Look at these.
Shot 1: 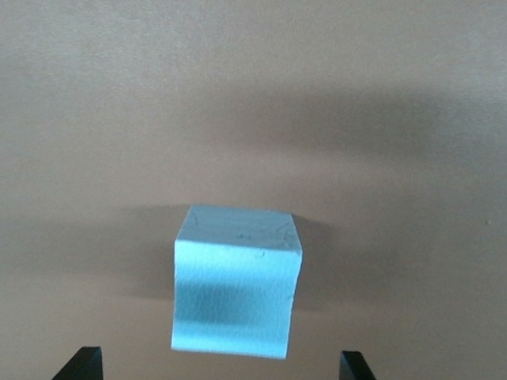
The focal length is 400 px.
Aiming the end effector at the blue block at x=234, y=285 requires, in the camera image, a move up.
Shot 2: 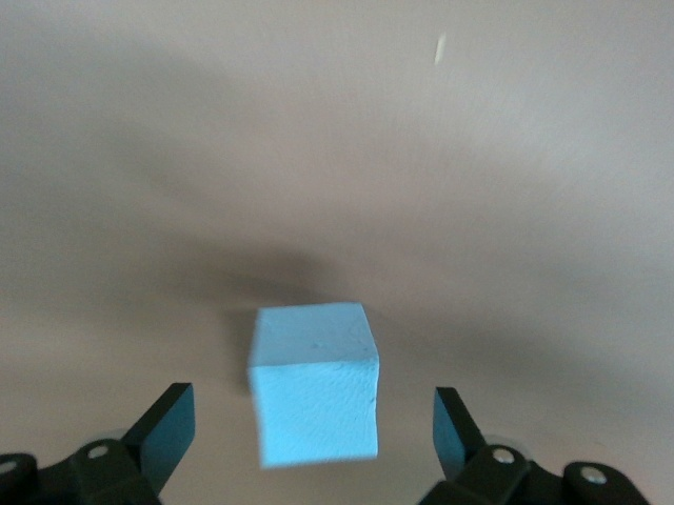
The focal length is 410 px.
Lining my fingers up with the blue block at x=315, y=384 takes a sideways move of 0.001 m to the right.
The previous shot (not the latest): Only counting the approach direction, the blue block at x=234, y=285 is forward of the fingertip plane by 0.023 m.
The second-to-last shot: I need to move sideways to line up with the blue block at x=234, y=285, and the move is 0.005 m to the right.
